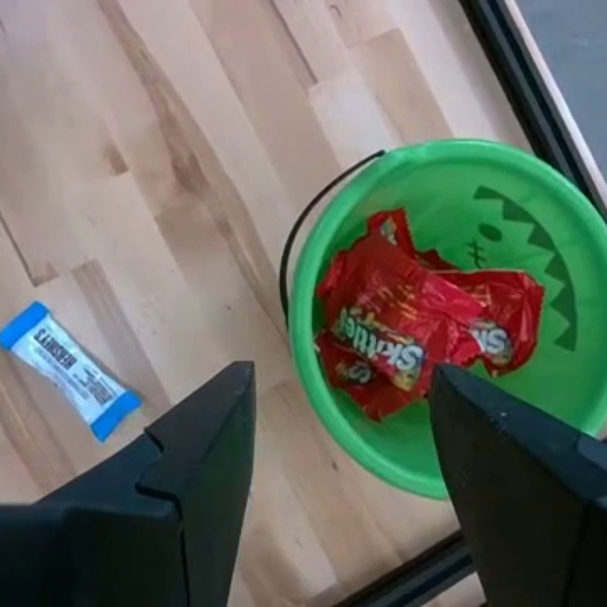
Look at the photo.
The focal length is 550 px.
The straight-line distance between the gripper tips and the green bucket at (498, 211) is 22.5 cm.
